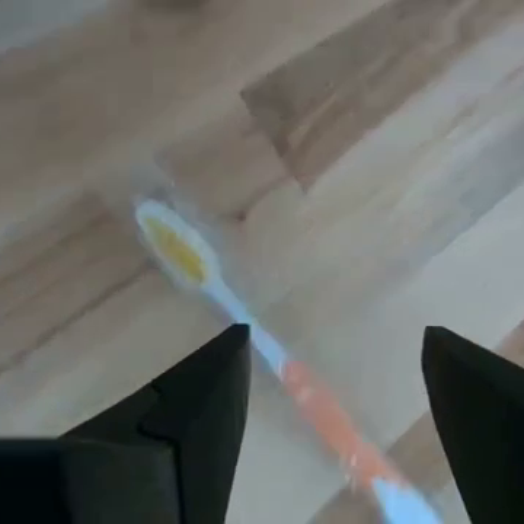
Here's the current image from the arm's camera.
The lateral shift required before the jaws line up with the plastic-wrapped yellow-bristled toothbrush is 4.4 cm to the left.
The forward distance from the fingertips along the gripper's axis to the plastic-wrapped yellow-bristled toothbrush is 4.6 cm.
